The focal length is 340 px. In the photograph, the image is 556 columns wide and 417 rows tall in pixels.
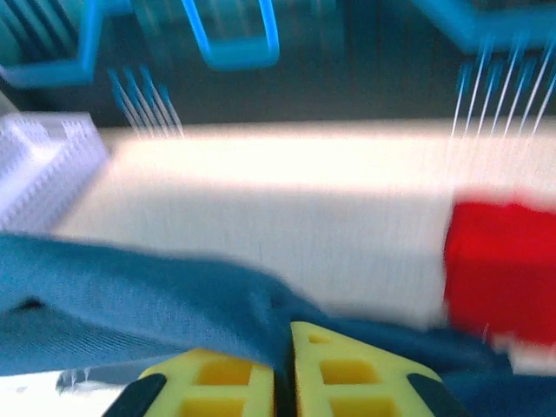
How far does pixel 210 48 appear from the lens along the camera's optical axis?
535 millimetres

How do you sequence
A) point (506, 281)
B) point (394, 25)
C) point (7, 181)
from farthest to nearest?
point (7, 181), point (394, 25), point (506, 281)

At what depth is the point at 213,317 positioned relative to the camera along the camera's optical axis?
7.7 centimetres

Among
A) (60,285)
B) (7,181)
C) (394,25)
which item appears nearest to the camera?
(60,285)

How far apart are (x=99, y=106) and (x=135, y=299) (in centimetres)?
74.0

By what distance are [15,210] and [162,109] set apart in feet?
0.996

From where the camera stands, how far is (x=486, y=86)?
0.475 m

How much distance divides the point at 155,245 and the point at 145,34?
33.9 cm

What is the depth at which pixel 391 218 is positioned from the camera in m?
0.449

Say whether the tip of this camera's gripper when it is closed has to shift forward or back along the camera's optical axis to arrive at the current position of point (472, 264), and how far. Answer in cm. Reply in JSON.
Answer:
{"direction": "forward", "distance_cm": 26.9}

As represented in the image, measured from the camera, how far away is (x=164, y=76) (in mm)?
598

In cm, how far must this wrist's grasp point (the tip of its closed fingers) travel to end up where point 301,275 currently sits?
33.7

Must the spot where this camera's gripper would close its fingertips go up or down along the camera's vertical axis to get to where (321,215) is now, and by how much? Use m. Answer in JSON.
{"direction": "up", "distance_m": 0.030}

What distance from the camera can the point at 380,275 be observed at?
40.3 centimetres

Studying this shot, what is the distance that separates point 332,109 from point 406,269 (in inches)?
11.74

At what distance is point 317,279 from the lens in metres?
0.419

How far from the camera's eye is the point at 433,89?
1.636ft

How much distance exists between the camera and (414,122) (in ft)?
1.800

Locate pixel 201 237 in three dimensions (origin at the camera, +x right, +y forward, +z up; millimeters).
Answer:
(-115, 501, -38)

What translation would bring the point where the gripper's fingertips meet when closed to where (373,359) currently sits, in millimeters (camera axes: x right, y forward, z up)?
(18, -25, 5)

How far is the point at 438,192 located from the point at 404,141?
0.114 m

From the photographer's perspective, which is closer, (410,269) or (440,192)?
(410,269)

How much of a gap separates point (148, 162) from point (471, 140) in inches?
21.85

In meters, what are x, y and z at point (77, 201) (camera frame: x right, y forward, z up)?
(-0.369, 0.619, 0.020)

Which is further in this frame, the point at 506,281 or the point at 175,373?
the point at 506,281

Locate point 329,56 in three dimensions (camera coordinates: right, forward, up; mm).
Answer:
(74, 499, 229)

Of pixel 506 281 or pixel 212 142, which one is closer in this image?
pixel 506 281
